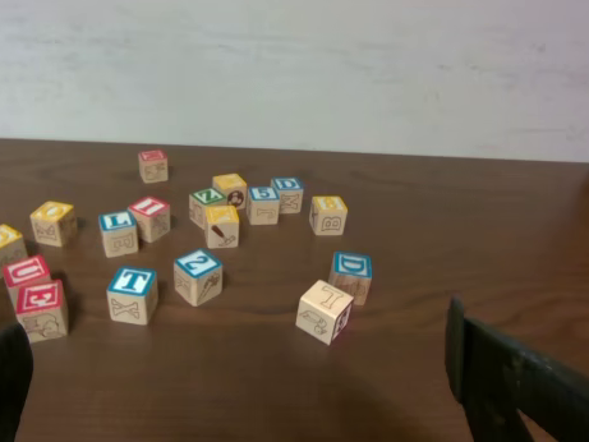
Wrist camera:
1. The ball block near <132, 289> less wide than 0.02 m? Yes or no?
no
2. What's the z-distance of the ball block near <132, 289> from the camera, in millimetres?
306 mm
